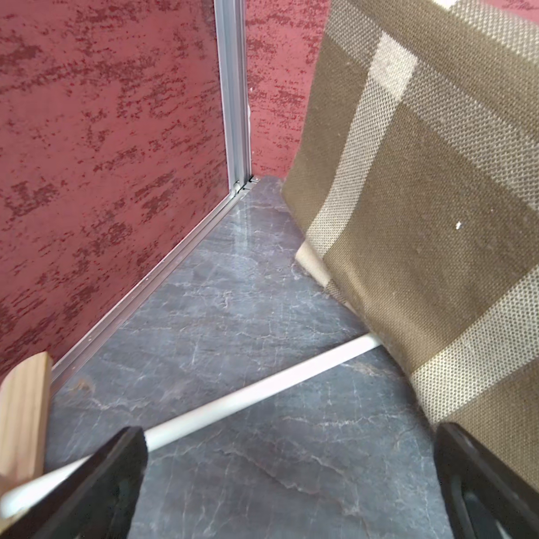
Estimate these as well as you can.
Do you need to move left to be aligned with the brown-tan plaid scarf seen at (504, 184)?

No.

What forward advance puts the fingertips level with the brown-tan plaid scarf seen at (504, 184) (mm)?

88 mm.

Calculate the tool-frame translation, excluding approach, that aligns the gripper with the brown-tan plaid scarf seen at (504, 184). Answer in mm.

106 mm to the right / 55 mm up.

